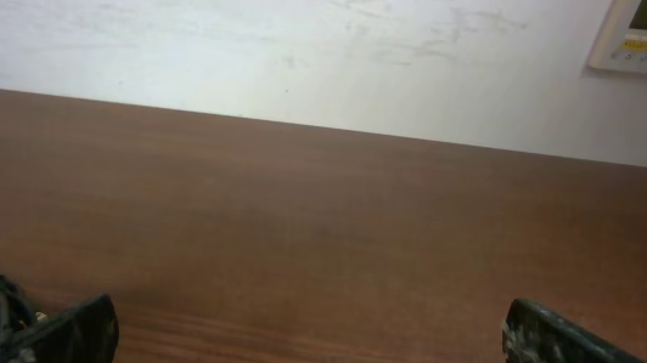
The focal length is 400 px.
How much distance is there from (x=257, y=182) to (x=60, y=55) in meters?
0.401

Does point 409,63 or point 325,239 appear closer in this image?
point 325,239

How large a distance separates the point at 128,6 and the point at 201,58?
0.398 feet

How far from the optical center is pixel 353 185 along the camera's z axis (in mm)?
485

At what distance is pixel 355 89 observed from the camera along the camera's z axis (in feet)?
1.952

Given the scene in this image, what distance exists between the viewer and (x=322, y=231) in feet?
1.317

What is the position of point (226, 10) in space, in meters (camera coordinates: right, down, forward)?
(-0.136, -0.241, 0.547)

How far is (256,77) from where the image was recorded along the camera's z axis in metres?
0.592

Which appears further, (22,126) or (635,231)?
(22,126)

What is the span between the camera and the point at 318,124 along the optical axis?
2.053 ft

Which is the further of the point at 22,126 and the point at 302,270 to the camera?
the point at 22,126

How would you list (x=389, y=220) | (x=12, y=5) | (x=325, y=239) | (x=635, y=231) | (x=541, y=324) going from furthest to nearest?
(x=12, y=5), (x=635, y=231), (x=389, y=220), (x=325, y=239), (x=541, y=324)

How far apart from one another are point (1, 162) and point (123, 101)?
8.48 inches

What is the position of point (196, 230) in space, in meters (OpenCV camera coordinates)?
(-0.123, 0.047, 0.378)

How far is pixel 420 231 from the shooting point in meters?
0.421

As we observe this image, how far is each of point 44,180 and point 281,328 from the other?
0.323 metres

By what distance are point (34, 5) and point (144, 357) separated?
0.564 metres

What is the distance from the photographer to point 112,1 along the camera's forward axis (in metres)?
0.548

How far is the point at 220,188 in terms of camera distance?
446mm

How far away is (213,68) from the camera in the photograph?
0.589 m

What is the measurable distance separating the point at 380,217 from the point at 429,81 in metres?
0.258

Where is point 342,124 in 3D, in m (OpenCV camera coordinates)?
(0.029, -0.090, 0.624)

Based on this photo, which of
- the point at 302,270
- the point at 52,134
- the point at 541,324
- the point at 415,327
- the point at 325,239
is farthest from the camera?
the point at 52,134
